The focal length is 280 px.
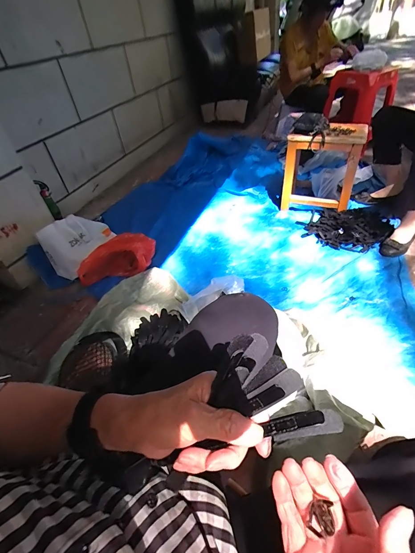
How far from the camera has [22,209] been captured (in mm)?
1152

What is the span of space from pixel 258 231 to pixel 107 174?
1044 millimetres

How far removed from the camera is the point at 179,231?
1.57 metres

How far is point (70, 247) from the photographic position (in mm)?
1218

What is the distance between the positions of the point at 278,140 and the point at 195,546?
241.1cm

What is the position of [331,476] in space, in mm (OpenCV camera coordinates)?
(101, 163, 230)

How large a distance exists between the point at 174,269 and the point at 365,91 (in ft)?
4.96

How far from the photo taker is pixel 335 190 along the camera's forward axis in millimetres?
1376

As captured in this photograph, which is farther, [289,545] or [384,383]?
[384,383]

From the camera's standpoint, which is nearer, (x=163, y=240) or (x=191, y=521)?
(x=191, y=521)

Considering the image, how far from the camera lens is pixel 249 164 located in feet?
5.93

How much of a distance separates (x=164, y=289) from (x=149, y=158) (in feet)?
5.05

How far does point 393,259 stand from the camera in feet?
3.70

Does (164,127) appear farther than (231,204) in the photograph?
Yes

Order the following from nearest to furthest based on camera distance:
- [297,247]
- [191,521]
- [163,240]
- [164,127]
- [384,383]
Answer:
[191,521], [384,383], [297,247], [163,240], [164,127]

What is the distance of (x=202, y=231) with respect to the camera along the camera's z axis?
1.40 m

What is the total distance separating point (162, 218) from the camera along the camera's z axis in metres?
1.55

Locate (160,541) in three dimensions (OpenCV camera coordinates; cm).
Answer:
(-4.1, 22.6, 24.1)

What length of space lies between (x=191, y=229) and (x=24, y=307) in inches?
30.89

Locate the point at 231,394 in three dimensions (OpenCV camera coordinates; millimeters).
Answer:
(20, 99, 235)

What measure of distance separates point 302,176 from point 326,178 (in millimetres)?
400

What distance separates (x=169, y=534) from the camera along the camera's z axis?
0.25 m

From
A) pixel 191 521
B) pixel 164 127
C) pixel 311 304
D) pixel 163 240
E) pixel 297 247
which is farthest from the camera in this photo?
pixel 164 127
